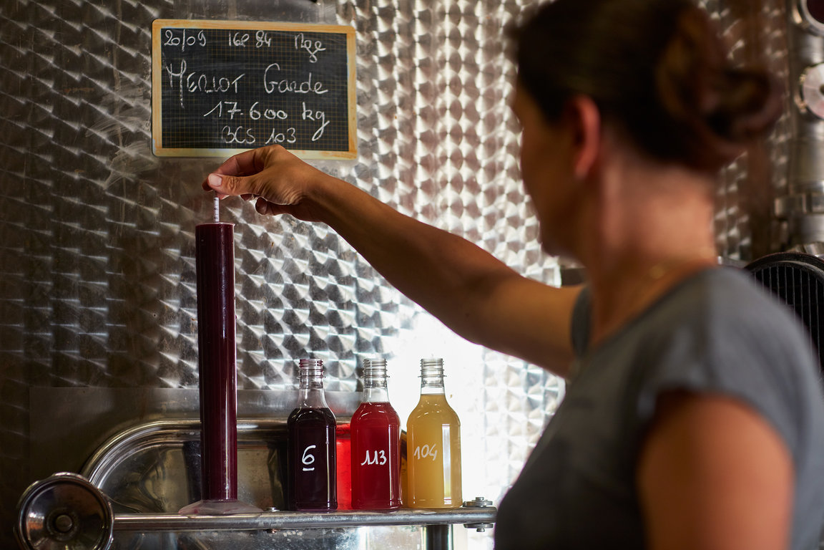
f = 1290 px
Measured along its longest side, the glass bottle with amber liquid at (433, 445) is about 0.2 m.
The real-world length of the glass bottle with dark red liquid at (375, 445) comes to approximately 0.2 m.
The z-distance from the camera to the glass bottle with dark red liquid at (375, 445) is 1.5 m.
